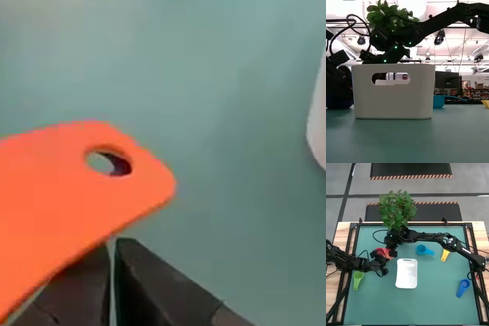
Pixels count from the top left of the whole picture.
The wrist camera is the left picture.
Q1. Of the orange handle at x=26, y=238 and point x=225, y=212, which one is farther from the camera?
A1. point x=225, y=212

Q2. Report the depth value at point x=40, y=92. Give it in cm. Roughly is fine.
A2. 18cm

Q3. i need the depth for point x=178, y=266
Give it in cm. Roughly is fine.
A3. 14cm

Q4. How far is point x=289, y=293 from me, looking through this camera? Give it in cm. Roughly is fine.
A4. 14cm

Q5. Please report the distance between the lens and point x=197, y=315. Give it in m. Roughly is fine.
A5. 0.07m

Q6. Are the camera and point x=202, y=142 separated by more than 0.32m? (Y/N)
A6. N

